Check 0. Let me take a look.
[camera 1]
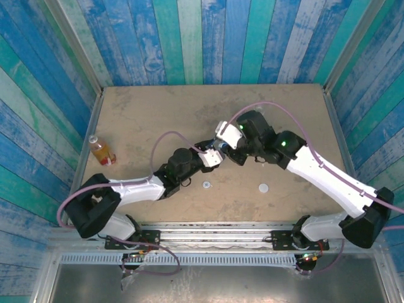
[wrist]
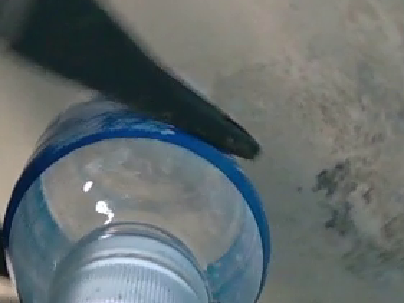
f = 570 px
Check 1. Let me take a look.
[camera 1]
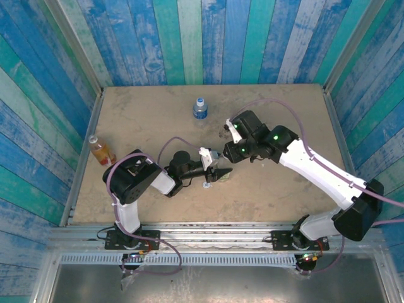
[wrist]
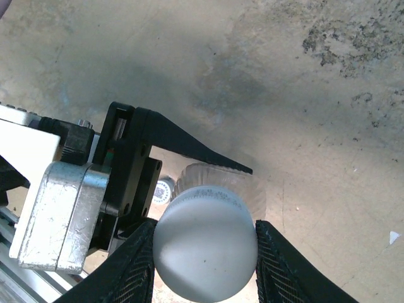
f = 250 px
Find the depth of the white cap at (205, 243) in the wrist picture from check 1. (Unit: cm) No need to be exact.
9 centimeters
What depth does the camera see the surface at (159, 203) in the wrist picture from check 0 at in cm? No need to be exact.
13 centimeters
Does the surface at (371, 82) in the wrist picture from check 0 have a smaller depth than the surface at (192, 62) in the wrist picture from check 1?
no
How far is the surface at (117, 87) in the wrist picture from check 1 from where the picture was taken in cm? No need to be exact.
33 centimeters
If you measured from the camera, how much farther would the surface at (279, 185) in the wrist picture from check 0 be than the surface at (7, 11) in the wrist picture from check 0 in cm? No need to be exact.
28 centimeters
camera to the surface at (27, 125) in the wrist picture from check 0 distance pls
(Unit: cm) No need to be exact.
33 centimeters
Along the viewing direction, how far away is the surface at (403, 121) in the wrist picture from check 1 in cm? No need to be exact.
26 centimeters
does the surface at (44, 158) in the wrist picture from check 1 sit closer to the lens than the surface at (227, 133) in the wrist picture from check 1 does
yes
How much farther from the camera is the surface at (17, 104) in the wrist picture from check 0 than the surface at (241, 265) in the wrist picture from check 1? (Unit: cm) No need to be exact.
25 centimeters
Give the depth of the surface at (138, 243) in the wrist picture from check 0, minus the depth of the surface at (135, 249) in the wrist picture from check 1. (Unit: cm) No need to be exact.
3 centimeters
